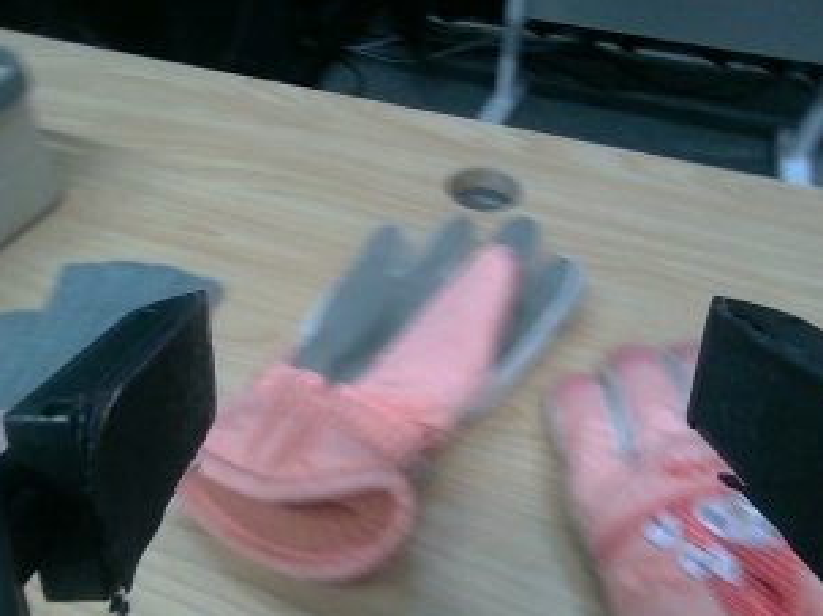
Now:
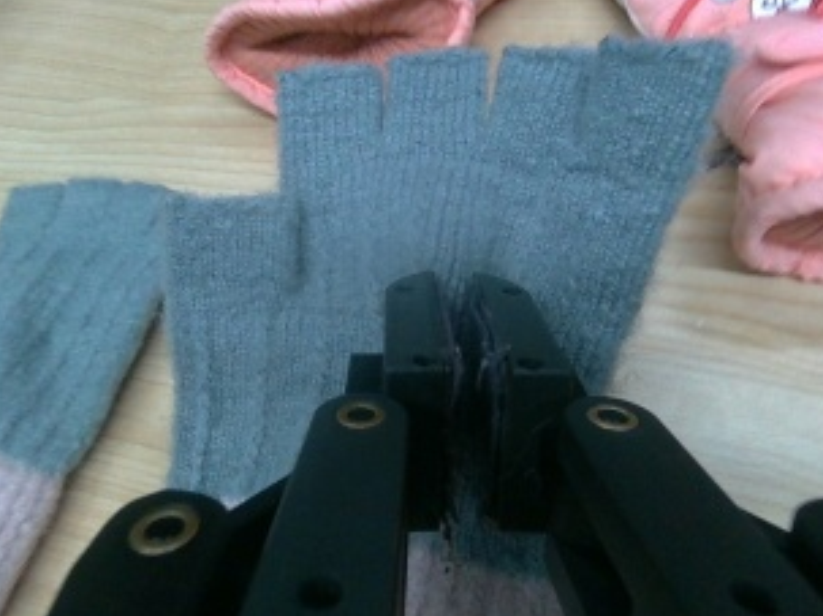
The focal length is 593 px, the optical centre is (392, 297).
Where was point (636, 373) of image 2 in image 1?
out of view
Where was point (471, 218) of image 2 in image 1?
out of view
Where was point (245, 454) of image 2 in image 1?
out of view
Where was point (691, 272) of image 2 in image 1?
out of view
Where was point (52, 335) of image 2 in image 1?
out of view
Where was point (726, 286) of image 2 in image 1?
out of view
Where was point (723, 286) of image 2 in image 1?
out of view
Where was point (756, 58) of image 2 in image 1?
out of view
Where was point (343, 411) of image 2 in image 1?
on the gripper
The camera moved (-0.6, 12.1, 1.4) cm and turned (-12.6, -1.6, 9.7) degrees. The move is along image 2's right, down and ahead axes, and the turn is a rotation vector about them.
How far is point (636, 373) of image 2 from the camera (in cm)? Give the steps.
In image 1: out of view, so can't triangulate
Depth by eye ≈ 16.8 cm
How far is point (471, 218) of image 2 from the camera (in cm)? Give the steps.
In image 1: out of view, so can't triangulate
Depth by eye ≈ 11.3 cm
